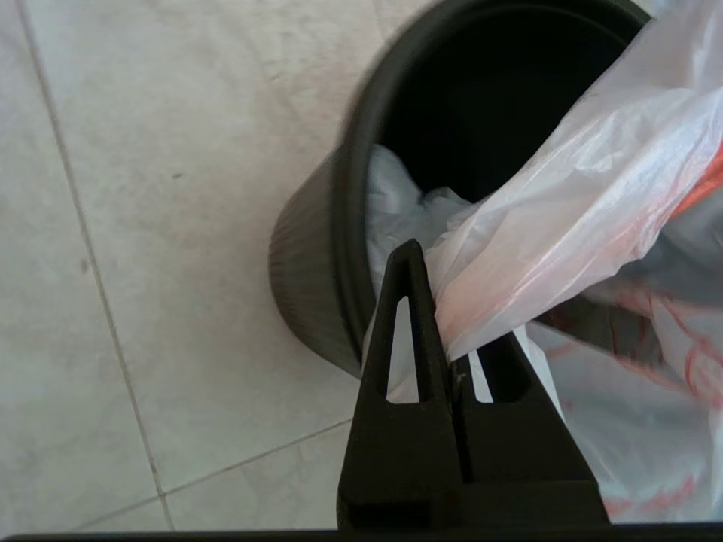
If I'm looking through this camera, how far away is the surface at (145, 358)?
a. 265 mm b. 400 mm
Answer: b
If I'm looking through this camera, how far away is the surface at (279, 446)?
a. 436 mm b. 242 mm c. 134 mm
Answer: a
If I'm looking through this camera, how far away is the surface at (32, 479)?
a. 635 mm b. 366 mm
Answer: b
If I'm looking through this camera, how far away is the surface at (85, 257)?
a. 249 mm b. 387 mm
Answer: b
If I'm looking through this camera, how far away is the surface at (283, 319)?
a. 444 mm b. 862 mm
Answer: a
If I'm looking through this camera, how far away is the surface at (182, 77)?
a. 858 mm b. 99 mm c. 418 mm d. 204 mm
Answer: c
